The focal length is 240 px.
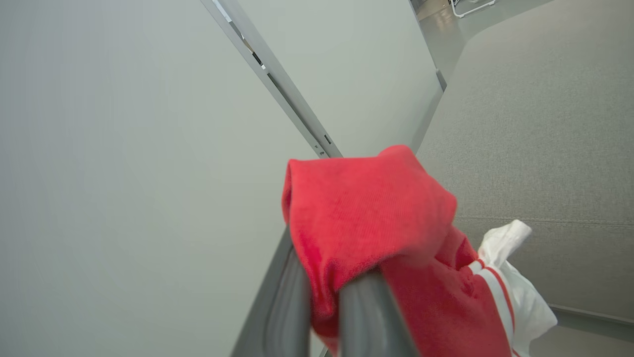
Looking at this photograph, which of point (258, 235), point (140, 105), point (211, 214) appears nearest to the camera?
point (140, 105)

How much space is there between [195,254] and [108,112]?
314mm

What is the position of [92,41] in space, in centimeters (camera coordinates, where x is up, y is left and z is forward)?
(22.5, 39.5, 40.1)

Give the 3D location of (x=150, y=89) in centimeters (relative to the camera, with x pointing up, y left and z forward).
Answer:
(15.8, 32.7, 46.2)

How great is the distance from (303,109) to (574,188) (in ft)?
2.030

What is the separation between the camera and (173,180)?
1.585 feet

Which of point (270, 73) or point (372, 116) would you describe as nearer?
point (270, 73)

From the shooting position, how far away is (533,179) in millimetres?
418

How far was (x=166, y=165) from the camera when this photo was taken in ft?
1.562

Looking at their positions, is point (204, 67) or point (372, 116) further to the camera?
point (372, 116)

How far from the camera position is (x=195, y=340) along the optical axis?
0.488m

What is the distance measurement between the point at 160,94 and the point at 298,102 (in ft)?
1.188

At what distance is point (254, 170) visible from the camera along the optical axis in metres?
0.609

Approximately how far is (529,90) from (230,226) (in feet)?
2.606

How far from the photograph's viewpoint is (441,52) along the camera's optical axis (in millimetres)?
2400

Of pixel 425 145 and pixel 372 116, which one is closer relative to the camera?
pixel 425 145

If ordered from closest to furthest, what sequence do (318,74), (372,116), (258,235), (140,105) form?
(140,105), (258,235), (318,74), (372,116)

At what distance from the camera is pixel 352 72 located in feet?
2.908

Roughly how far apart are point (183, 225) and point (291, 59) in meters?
0.528

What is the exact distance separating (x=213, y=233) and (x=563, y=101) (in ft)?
2.638

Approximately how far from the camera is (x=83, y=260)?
1.250ft

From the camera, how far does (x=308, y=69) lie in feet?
2.454

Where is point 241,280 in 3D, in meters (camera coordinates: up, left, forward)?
(-0.261, 0.179, 0.564)
